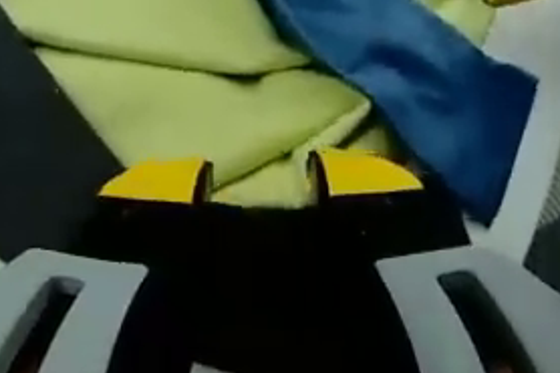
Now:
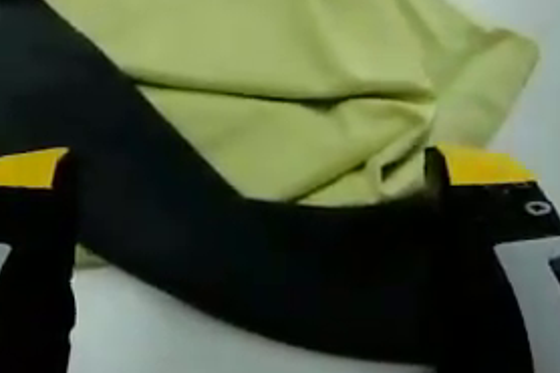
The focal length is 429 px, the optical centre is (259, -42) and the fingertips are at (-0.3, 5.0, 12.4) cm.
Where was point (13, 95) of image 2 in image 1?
out of view
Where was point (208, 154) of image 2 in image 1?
[106, 133]
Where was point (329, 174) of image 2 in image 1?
[249, 163]
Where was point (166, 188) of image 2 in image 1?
[55, 173]
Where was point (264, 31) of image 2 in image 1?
out of view
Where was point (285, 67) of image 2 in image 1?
[202, 33]
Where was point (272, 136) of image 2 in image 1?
[184, 113]
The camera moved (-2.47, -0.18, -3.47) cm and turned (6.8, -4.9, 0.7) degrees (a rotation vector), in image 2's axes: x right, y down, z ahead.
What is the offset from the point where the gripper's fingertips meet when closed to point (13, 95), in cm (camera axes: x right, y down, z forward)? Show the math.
Match in image 1: out of view, so can't triangulate
Depth ≈ 19.5 cm
Right of the camera ≈ -13.3 cm
Down from the camera ≈ 7.4 cm
From the fingertips = (right, down, depth) - fingertips = (-13.3, 7.4, 19.5) - (-0.3, 5.0, 12.4) = (-13.0, 2.4, 7.1) cm
If I closed now, would that point be between the fingertips? no
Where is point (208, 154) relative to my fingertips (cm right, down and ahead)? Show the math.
Match in image 1: (106, 133)
Lens distortion: too large to triangulate
Depth ≈ 19.4 cm
Right of the camera ≈ -2.5 cm
Down from the camera ≈ 9.6 cm
From the fingertips = (right, down, depth) - fingertips = (-2.5, 9.6, 19.4) - (-0.3, 5.0, 12.4) = (-2.2, 4.6, 7.0) cm
If I closed now, would that point be between the fingertips? no
